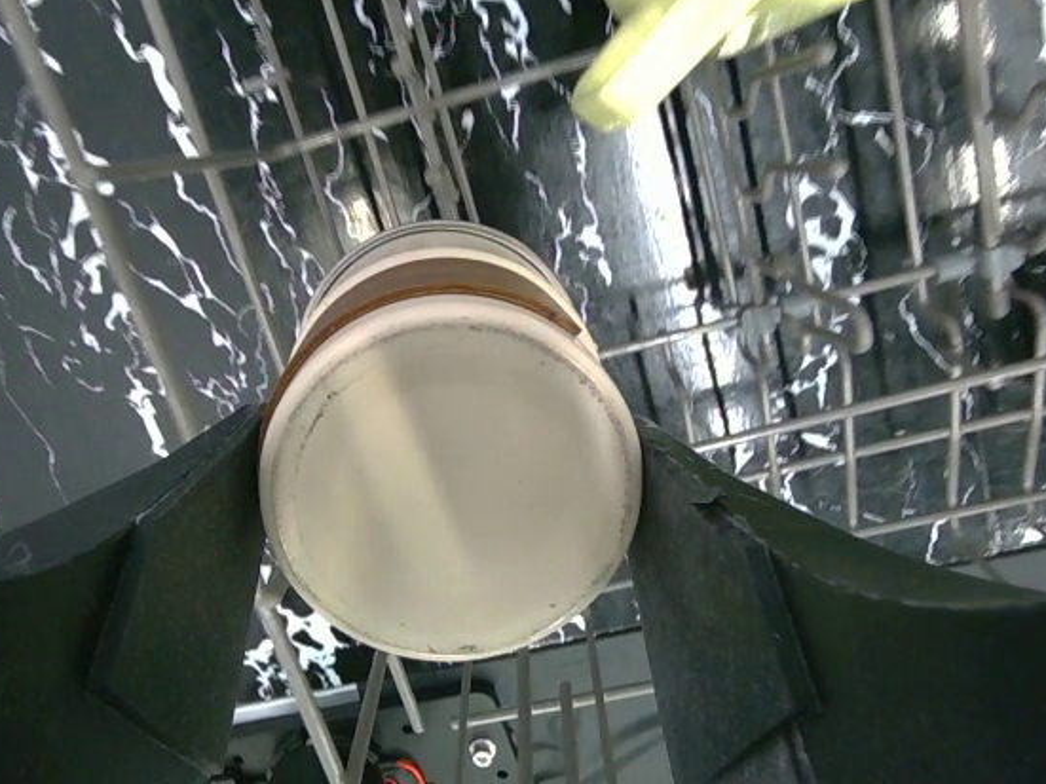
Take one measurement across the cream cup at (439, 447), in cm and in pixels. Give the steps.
True span ≈ 6.4 cm
Opposite edges: (267, 536), (600, 365)
Apparent span = √((600 - 267)² + (536 - 365)²) = 374 px
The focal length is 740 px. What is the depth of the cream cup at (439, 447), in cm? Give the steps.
Distance from the camera = focal length · true span / apparent span = 740 · 6.4 / 374 = 12.7 cm
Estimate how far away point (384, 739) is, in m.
0.397
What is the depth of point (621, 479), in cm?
12.6
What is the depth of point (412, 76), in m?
0.303
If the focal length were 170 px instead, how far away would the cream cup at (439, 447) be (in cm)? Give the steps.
Distance from the camera = focal length · true span / apparent span = 170 · 6.4 / 374 = 2.9 cm
